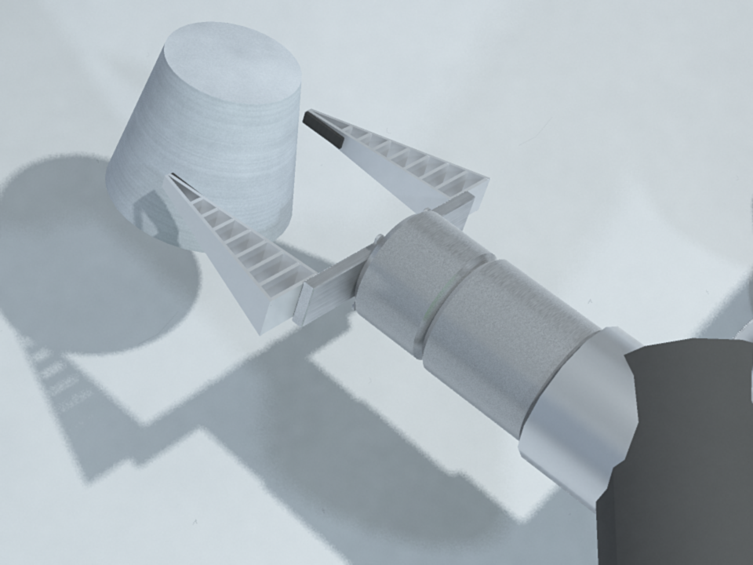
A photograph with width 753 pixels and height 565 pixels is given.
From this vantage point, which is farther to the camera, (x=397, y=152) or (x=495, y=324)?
(x=397, y=152)

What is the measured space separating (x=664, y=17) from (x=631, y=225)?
149 millimetres

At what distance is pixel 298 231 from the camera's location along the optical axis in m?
1.00

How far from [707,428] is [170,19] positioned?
0.50 meters

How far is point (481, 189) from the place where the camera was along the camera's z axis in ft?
2.77

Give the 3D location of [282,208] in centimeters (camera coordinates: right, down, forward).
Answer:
(-4.4, -3.5, 83.9)

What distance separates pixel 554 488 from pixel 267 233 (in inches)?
8.56

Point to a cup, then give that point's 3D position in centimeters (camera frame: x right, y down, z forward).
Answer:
(212, 133), at (-7.3, -6.6, 79.4)

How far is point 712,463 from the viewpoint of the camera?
27.19 inches

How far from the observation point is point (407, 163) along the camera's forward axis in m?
0.86

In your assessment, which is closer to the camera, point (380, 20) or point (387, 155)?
point (387, 155)

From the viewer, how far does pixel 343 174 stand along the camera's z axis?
102.2 cm

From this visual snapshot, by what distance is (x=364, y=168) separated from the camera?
850 mm

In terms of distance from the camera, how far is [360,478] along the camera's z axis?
3.063 ft

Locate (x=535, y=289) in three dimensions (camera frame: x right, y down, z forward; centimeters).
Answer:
(6.7, 0.3, 75.7)

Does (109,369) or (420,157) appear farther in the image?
(109,369)

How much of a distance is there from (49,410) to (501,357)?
307 mm

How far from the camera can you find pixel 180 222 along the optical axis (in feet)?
2.67
